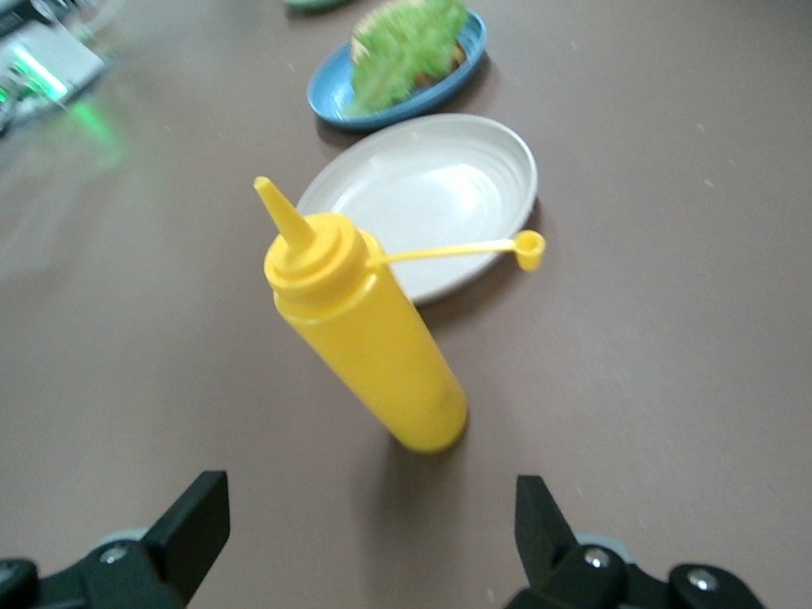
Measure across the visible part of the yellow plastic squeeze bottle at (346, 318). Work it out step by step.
True size ≈ 4.4 cm
Endpoints: (313, 350), (392, 276)
Size in pixels = √((392 - 313)² + (350 - 276)²) = 108 px
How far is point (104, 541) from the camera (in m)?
0.32
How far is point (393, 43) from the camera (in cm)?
49.6
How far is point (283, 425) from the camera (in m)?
0.32
